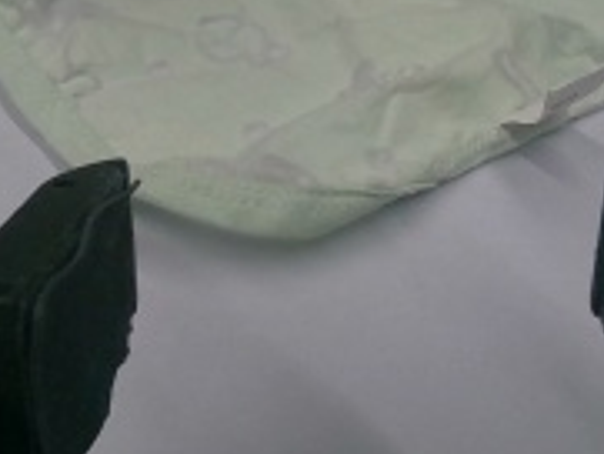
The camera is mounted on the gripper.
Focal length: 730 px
depth to point x=195, y=178: 15.9 cm
depth of point x=582, y=405: 14.5 cm
camera range gap point x=318, y=45 over point x=452, y=262: 4.0 cm
point x=235, y=392 distance from viewpoint: 14.2 cm
distance from camera to point x=595, y=425: 14.3 cm
